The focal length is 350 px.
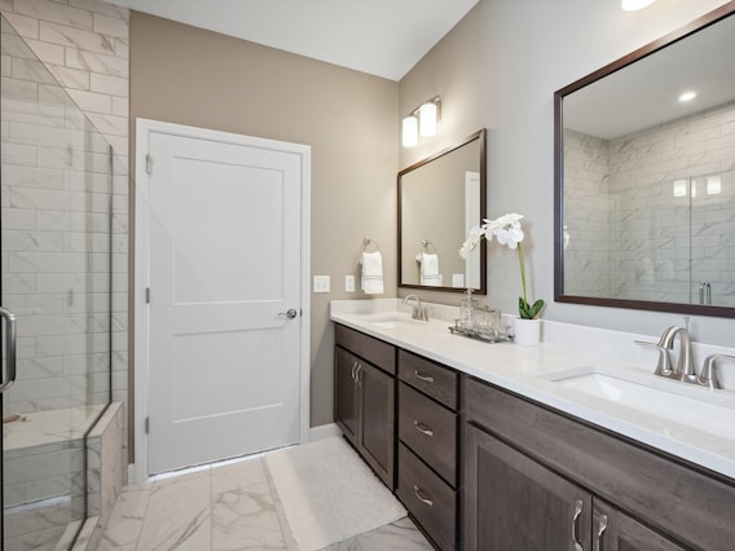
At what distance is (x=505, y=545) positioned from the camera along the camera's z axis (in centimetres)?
111

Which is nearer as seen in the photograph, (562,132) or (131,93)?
(562,132)

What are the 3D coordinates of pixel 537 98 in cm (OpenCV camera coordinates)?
(79, -82, 165)

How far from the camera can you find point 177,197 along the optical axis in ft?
6.83

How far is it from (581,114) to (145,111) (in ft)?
7.38

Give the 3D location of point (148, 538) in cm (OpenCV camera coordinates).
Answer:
(-99, 119, 157)

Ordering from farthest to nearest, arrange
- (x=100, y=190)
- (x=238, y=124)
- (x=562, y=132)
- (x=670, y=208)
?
(x=238, y=124)
(x=100, y=190)
(x=562, y=132)
(x=670, y=208)

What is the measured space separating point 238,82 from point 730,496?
2740 millimetres

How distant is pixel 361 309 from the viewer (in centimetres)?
262

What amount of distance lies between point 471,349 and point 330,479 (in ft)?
3.89

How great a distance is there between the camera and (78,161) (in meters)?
1.67

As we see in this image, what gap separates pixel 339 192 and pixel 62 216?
5.12 feet

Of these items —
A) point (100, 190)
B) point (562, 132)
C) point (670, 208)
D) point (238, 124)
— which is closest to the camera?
point (670, 208)

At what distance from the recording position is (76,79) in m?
1.86

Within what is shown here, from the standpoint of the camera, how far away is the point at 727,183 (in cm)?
106

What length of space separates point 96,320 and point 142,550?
3.64 ft

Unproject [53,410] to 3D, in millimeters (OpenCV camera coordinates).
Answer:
(-1326, 571, 1463)

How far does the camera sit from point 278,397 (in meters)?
2.35

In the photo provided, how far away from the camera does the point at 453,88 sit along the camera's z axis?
86.1 inches

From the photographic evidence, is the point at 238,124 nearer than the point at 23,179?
No

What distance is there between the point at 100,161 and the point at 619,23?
245cm

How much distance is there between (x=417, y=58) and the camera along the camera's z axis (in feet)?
8.16
